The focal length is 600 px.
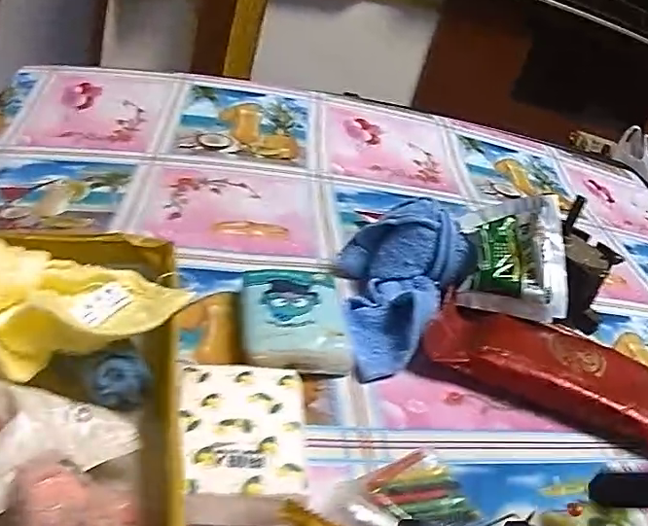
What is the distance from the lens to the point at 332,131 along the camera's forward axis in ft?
1.907

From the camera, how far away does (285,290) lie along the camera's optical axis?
12.82 inches

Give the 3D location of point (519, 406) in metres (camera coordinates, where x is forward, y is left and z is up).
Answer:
(0.307, -0.106, -0.077)

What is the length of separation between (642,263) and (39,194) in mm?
528

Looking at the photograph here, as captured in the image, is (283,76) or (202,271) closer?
(202,271)

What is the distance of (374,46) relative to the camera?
162.4 cm

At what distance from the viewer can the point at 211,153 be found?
1.685ft

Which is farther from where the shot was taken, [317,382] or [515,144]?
[515,144]

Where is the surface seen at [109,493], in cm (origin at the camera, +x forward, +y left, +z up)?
(18.7, 7.7, -7.4)

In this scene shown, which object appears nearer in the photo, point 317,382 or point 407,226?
point 317,382

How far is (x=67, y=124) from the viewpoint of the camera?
1.676 ft

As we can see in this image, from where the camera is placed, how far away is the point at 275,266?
0.380 metres

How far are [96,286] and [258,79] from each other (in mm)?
1465

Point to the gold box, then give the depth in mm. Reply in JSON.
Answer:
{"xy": [170, 387], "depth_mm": 220}

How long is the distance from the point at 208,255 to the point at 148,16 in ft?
4.339

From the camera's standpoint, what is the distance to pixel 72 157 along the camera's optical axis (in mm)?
473

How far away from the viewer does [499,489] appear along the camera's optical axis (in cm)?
25.5

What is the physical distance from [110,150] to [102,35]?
3.408 feet
